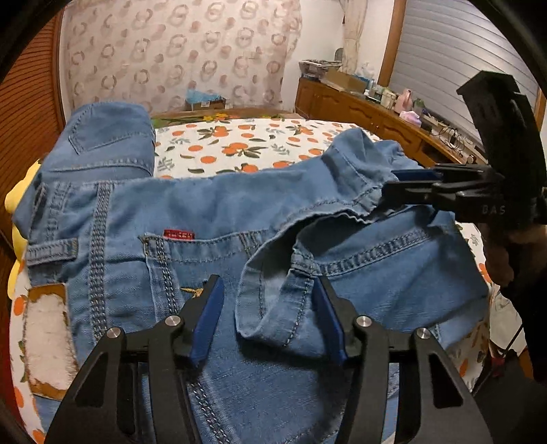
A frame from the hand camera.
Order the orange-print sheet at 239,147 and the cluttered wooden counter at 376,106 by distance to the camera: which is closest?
orange-print sheet
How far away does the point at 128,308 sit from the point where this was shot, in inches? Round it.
3
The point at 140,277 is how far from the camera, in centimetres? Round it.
10
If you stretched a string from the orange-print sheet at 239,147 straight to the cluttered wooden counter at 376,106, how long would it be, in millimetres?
1496
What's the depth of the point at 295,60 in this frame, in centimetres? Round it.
163
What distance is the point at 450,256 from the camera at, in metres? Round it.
0.12
